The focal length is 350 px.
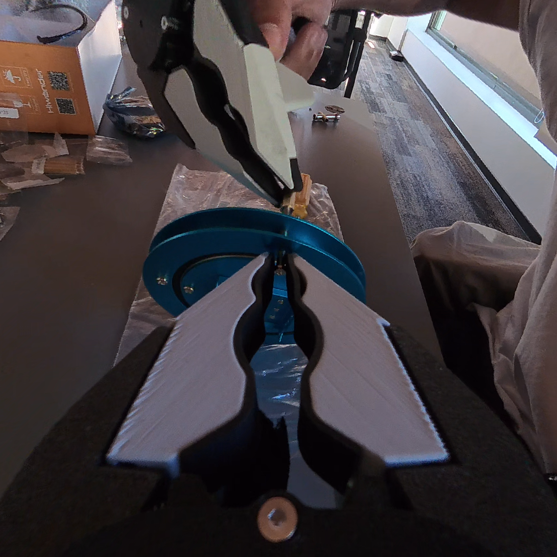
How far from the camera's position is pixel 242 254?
0.515 feet

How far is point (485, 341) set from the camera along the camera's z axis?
1.438 feet

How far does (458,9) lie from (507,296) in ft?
1.192

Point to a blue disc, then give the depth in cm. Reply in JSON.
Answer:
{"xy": [226, 233], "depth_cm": 14.7}

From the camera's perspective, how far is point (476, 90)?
107.46 inches

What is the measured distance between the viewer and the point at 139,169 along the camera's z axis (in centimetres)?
38.5

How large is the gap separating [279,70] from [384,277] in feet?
0.637

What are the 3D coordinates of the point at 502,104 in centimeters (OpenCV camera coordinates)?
(155.5, -119.6, 247.3)

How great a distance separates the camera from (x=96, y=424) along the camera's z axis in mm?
68

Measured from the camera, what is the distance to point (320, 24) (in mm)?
236

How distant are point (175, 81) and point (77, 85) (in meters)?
0.249

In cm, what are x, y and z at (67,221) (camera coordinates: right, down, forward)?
(-18.0, -4.8, 30.8)

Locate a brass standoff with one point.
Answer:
(301, 196)

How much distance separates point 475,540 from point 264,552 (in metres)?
0.032

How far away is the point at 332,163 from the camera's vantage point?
1.542 ft

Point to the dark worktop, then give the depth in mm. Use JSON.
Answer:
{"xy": [20, 347], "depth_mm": 218}

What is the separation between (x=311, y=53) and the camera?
235 millimetres
